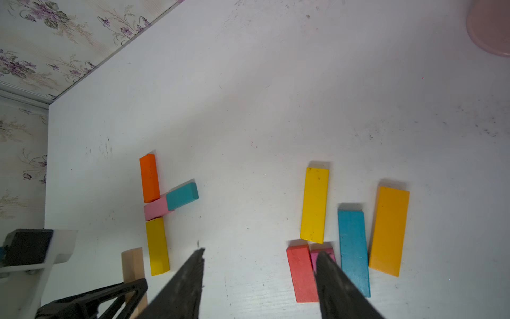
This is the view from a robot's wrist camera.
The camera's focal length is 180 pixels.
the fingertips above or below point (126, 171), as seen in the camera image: below
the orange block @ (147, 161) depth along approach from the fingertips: 258 mm
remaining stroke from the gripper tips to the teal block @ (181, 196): 193 mm
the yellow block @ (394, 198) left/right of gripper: right
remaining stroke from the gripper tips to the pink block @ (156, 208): 196 mm
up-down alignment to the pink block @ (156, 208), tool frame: 139 mm down
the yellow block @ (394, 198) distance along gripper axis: 113 mm
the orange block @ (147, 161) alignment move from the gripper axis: 224 mm left and 78 mm down
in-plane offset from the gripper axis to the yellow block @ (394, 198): 163 mm right and 49 mm down
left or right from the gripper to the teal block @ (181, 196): left
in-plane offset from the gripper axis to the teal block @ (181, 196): 136 mm left and 109 mm down
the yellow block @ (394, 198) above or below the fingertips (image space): above
